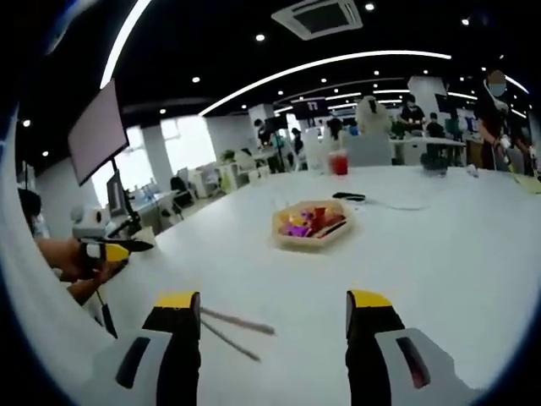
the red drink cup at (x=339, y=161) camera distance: 82cm
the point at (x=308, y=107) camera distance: 259cm
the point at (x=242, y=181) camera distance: 407cm
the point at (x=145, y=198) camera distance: 198cm
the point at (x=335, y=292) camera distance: 24cm
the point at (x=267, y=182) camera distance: 107cm
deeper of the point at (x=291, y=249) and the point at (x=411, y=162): the point at (x=411, y=162)
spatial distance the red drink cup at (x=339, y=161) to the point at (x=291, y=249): 62cm
